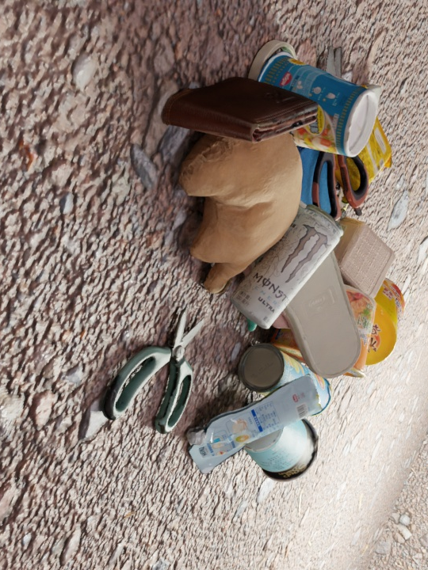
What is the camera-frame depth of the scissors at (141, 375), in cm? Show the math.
Edges: (202, 320), (109, 419)
Physical span across the view ≈ 15.1 cm
Span in the image = sqrt((202 - 109)^2 + (419 - 320)^2) = 136 px
Focal length ≈ 730 px
Distance from the camera = focal length * physical span / span in the image = 730 * 15.1 / 136 = 81.1 cm
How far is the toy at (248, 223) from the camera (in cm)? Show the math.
Edges: (214, 135), (214, 293)
Physical span across the view ≈ 17.0 cm
Span in the image = 293 - 135 = 158 px
Distance from the camera = focal length * physical span / span in the image = 730 * 17.0 / 158 = 78.5 cm
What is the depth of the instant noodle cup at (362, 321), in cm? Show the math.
Edges: (271, 332), (372, 332)
Physical span across the view ≈ 14.7 cm
Span in the image = 372 - 271 = 101 px
Distance from the camera = focal length * physical span / span in the image = 730 * 14.7 / 101 = 106.2 cm
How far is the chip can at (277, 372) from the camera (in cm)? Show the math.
Edges: (239, 361), (330, 390)
Physical span across the view ≈ 14.2 cm
Span in the image = sqrt((330 - 239)^2 + (390 - 361)^2) = 96 px
Distance from the camera = focal length * physical span / span in the image = 730 * 14.2 / 96 = 108.0 cm
